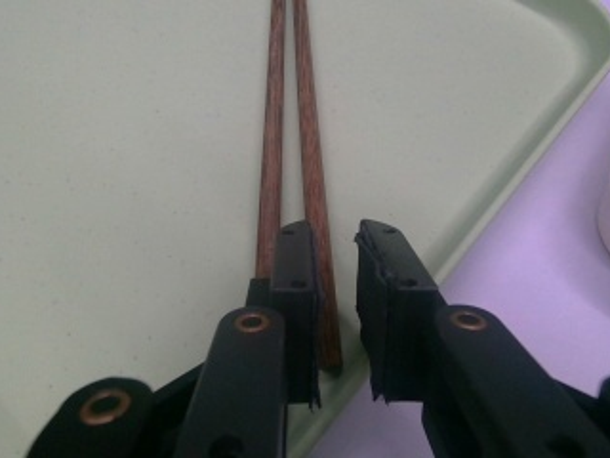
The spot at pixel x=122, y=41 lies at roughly 16.5cm from the camera.
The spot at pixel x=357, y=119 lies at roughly 15.3cm from the camera.
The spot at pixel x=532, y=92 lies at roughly 16.4cm from the camera.
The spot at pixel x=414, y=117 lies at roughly 15.5cm from the camera.
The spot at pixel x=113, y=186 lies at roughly 13.4cm from the camera.
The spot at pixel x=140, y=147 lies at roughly 14.1cm from the camera.
